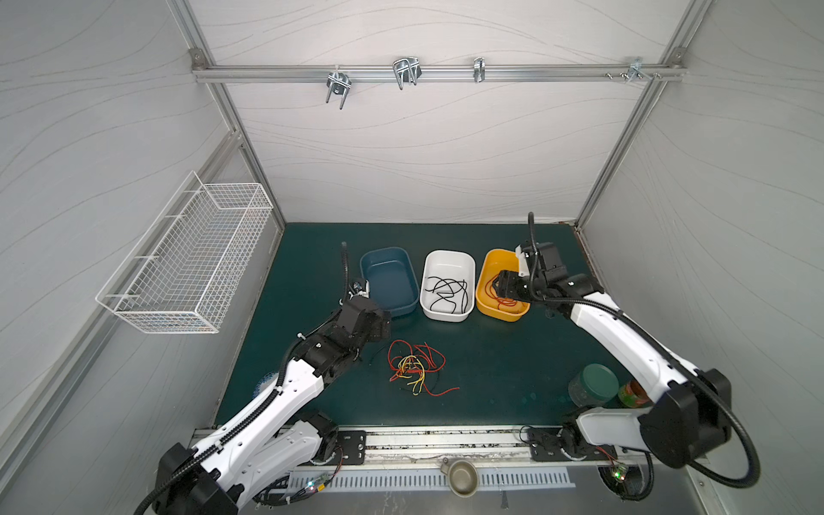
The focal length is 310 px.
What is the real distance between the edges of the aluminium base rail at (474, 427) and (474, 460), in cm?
6.9
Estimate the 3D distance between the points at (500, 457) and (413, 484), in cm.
21.1
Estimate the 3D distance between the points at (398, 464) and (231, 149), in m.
0.934
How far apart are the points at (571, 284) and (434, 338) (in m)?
0.475
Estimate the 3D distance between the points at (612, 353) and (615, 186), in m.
0.779
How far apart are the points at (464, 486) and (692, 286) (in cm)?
72.2
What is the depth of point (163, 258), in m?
0.647
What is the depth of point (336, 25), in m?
0.757
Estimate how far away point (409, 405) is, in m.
0.814
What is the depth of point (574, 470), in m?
0.724
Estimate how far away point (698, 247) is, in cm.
75.3
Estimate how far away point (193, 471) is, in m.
0.443
